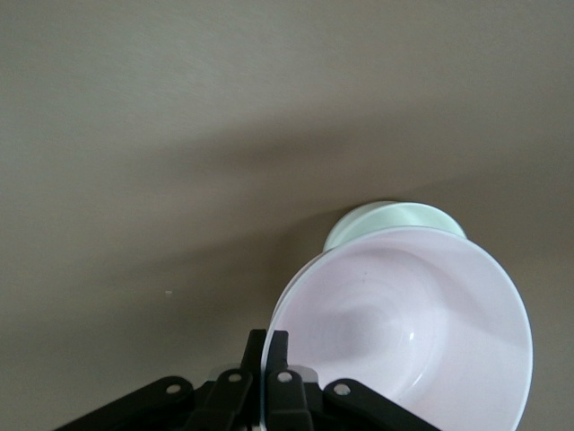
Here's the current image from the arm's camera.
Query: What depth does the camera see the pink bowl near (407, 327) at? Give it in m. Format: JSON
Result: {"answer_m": 0.19}
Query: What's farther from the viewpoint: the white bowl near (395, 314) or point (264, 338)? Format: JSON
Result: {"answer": "white bowl near (395, 314)"}
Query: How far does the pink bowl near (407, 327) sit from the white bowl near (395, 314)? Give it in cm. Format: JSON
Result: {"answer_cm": 1}
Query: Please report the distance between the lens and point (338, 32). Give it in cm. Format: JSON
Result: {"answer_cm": 24}
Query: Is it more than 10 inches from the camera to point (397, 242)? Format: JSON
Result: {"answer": false}
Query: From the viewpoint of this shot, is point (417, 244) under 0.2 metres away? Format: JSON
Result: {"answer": true}
